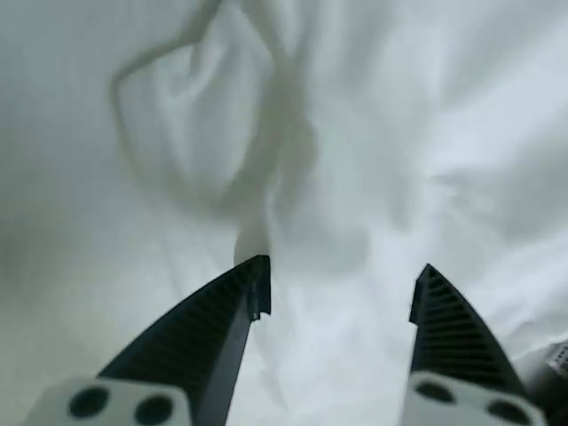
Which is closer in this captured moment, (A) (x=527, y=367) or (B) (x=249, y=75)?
(B) (x=249, y=75)

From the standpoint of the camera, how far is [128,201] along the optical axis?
0.429 feet

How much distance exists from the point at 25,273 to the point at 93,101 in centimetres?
6.1

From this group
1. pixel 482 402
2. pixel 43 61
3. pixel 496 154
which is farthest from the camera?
pixel 496 154

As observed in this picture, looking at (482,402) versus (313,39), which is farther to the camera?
(313,39)

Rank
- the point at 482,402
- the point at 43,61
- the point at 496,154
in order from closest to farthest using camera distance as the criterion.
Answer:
the point at 482,402 < the point at 43,61 < the point at 496,154

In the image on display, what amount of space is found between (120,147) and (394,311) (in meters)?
0.115

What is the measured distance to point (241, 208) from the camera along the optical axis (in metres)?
0.136

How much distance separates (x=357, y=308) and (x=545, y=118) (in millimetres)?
96

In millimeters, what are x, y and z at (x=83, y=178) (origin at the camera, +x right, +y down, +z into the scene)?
(-66, -11, 127)

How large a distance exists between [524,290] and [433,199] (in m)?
0.057

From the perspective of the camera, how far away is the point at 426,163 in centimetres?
14.1

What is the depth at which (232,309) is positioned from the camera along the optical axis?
4.20 inches

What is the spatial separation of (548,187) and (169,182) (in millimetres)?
137

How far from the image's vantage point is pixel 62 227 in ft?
0.426

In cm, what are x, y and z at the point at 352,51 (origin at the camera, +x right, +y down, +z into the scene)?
(1.9, -5.1, 12.7)

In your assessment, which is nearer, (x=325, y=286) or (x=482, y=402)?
(x=482, y=402)

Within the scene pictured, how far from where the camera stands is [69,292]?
0.136 meters

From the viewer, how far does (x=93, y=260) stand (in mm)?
134

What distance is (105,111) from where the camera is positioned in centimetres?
12.2

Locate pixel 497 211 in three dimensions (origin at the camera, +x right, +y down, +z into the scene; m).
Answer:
(0.076, -0.001, 0.150)

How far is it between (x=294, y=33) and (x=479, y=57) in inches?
2.46

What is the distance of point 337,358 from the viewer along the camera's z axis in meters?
0.158
